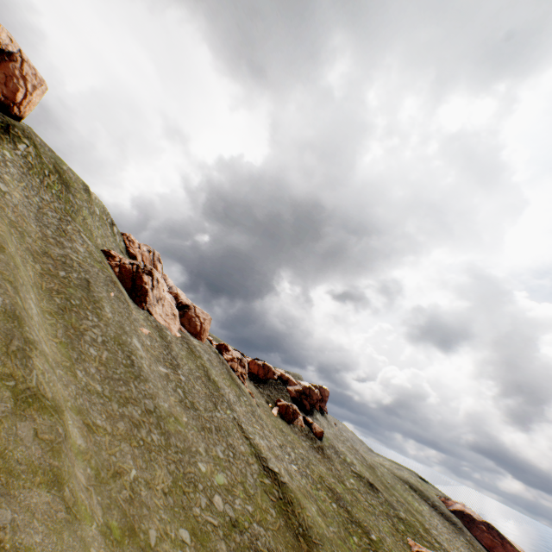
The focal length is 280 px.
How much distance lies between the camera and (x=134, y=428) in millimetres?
22562

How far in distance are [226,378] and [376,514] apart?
38386 mm

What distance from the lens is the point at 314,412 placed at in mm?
72688

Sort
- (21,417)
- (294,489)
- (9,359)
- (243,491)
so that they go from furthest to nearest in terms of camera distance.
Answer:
(294,489), (243,491), (9,359), (21,417)

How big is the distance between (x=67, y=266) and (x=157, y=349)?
14.7 meters

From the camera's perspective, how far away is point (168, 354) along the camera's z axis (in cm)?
3888

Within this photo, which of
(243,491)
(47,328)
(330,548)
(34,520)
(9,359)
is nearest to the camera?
(34,520)

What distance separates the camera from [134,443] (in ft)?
70.4

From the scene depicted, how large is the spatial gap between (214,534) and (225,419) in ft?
51.6

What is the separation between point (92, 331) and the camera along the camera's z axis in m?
26.5

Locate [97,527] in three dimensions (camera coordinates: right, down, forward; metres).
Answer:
(-8.91, 12.58, 13.80)

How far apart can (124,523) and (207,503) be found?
9.56 metres

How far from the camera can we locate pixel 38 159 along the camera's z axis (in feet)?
133

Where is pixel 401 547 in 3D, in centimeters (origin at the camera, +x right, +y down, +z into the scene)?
(2158, 4665, 4747)

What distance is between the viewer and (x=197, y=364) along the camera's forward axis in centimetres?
4444

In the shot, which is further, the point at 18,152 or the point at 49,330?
the point at 18,152

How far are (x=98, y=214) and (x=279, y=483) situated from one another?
187 ft

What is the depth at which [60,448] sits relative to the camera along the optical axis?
1344 cm

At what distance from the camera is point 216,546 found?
68.6ft

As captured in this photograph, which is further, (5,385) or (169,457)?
(169,457)

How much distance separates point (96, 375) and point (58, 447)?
1052 cm

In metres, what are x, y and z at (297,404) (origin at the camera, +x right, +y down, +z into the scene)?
(5.41, 33.00, 70.62)

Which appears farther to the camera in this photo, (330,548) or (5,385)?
(330,548)
